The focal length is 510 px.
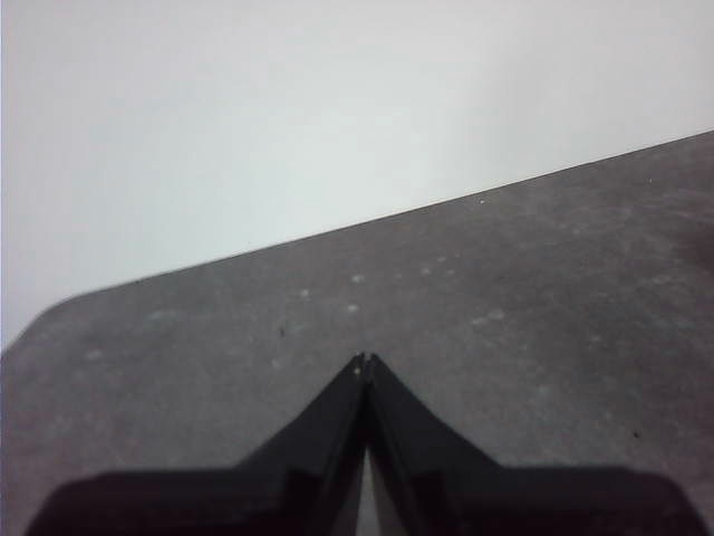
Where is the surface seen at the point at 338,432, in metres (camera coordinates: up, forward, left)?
(-0.029, 0.090, 0.005)

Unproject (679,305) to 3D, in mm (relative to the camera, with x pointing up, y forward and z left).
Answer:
(-31, 426, -263)

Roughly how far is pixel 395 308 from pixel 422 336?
0.066 m

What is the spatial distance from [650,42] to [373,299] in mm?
595

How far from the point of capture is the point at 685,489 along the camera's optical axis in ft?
0.896

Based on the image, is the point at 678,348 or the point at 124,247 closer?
the point at 678,348

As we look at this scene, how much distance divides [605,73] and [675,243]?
0.363 metres

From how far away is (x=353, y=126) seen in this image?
722 millimetres

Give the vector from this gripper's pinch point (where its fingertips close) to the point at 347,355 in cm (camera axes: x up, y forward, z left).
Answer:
(-5.2, 32.8, 1.6)

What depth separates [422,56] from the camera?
701 millimetres

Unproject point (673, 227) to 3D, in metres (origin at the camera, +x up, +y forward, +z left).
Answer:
(0.046, 0.558, -0.337)

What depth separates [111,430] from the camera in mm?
432

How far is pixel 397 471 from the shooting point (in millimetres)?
83

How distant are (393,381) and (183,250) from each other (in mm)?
697

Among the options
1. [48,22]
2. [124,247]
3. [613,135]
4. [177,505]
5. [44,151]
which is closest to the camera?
[177,505]

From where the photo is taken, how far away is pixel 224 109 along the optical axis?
2.226ft

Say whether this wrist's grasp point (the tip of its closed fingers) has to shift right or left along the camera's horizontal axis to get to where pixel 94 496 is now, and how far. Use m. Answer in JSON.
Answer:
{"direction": "left", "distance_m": 0.029}

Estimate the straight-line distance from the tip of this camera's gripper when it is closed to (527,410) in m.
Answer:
0.257

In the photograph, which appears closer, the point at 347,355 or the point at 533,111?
the point at 347,355

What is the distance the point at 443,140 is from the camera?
2.487 feet

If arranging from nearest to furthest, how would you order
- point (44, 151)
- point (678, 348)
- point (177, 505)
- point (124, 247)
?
point (177, 505) → point (678, 348) → point (44, 151) → point (124, 247)

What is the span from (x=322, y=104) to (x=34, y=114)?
0.363m

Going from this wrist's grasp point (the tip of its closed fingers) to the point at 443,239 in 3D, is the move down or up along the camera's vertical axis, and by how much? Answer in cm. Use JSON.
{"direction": "up", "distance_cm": 6.6}

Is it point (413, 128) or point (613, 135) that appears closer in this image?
point (413, 128)

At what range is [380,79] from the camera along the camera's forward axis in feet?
2.305

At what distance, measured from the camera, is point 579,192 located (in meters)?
0.719

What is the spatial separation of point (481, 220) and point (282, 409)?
0.413 meters
